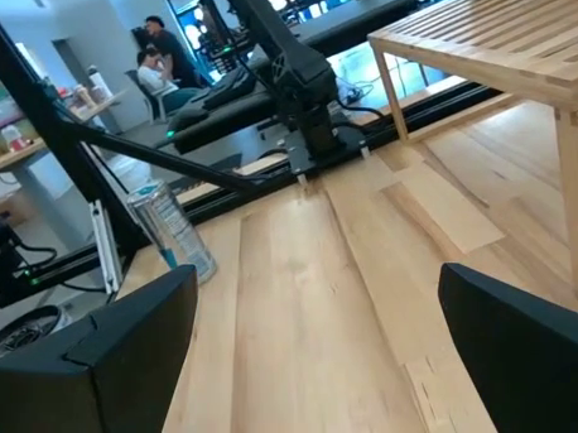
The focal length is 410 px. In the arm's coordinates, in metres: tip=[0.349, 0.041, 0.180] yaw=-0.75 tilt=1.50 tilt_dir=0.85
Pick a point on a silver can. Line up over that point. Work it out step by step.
Silver can: at (154, 206)
Spot straight below the gripper: below the picture
Error right in the picture ≈ -0.196 m
Error up in the picture ≈ 0.327 m
Picture right, in the arm's axes = (cos(yaw), sin(yaw)) = (cos(-0.75), sin(-0.75)) = (0.732, -0.682)
Picture up, in the arm's axes = (-sin(yaw), cos(yaw)) = (0.682, 0.732)
Move = error right * picture right + error up * picture up = -0.196 * (0.732, -0.682) + 0.327 * (0.682, 0.732) = (0.080, 0.373) m
New position = tip + move = (0.349, 0.041) + (0.080, 0.373) = (0.429, 0.414) m
Distance to move = sqrt(0.080^2 + 0.373^2) = 0.381 m
Lined up to begin with (within 0.02 m)? 0.381 >= 0.02, so no
